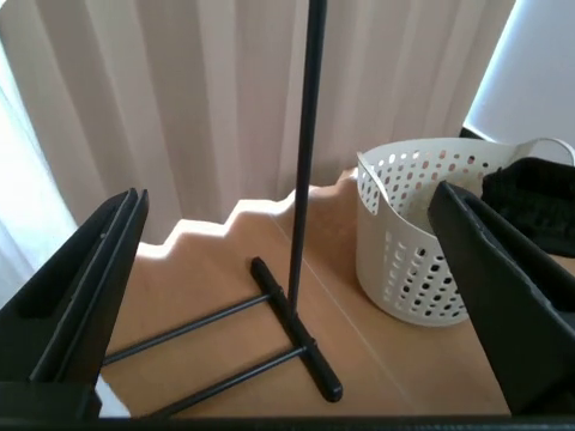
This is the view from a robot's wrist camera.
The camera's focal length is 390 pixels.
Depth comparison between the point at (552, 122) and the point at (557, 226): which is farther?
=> point at (552, 122)
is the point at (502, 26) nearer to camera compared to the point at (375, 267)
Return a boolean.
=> false
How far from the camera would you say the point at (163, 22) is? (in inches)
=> 30.6
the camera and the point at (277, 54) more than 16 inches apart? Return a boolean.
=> true
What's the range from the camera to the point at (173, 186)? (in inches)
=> 41.2
